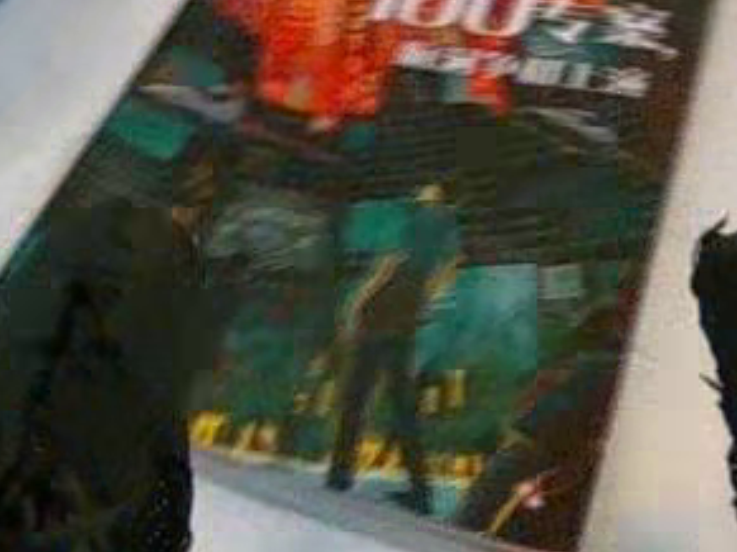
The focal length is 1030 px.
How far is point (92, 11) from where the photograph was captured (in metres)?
0.318

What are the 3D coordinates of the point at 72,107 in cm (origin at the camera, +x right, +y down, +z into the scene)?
(-8.7, -4.9, 29.9)

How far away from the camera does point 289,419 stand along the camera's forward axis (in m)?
0.222

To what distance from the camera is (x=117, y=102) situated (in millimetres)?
281

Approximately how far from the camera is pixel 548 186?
0.242 meters

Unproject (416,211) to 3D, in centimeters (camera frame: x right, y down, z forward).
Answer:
(1.2, -1.5, 24.4)

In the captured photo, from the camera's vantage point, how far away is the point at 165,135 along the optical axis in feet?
0.897

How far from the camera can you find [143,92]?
0.924 feet

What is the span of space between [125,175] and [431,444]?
11.2cm

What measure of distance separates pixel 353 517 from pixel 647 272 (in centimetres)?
8.3

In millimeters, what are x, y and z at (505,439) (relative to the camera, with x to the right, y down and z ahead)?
(27, 32, 209)

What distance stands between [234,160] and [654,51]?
0.369 feet

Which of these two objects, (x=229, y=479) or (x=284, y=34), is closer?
(x=229, y=479)

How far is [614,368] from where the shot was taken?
215mm

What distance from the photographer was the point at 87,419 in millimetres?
73

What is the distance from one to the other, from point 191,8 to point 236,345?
4.48 inches

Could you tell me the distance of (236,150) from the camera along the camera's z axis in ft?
0.874

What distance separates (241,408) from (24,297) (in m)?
0.149

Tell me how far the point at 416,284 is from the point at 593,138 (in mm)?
58
